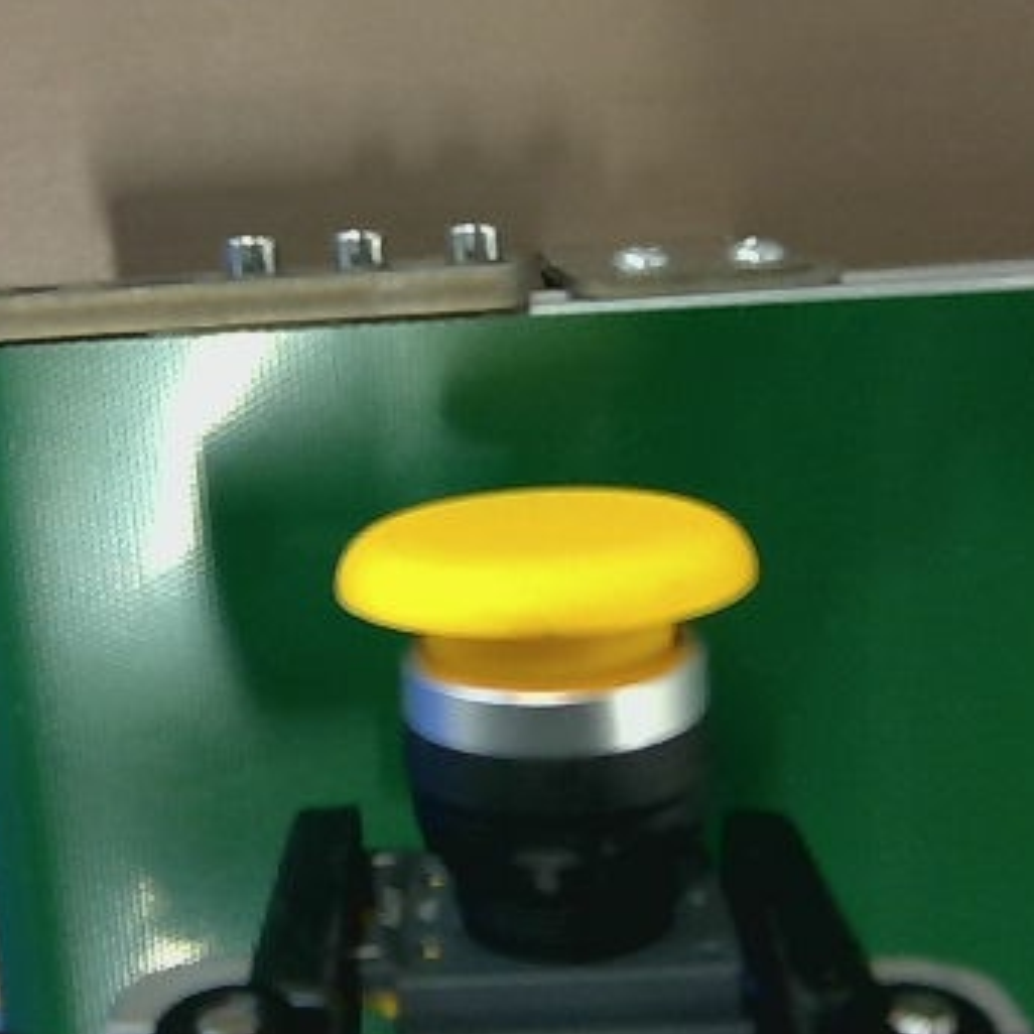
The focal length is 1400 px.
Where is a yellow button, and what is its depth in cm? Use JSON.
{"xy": [536, 585], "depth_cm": 13.9}
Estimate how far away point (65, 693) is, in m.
0.183
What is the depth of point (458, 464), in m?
0.178
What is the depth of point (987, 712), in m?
0.184
